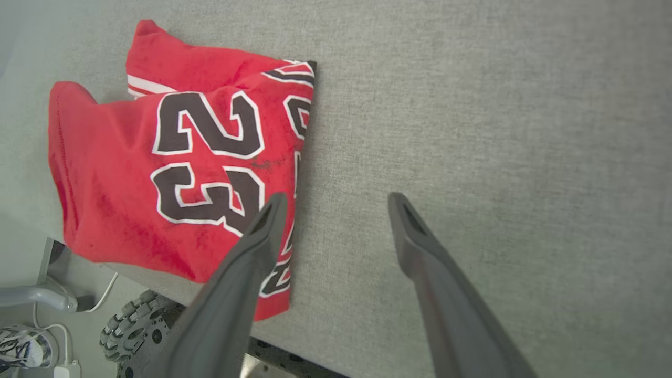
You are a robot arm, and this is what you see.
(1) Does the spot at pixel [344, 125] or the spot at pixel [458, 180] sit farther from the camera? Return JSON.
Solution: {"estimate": "spot at pixel [344, 125]"}
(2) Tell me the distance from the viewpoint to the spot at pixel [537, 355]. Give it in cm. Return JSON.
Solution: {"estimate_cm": 12.1}
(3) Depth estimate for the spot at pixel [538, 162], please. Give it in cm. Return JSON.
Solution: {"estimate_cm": 12.4}
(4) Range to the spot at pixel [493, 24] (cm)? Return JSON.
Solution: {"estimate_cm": 13.7}
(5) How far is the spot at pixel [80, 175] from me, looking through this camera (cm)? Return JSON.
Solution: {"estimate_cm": 19.6}
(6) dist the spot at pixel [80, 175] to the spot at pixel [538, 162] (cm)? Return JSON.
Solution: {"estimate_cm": 31.1}
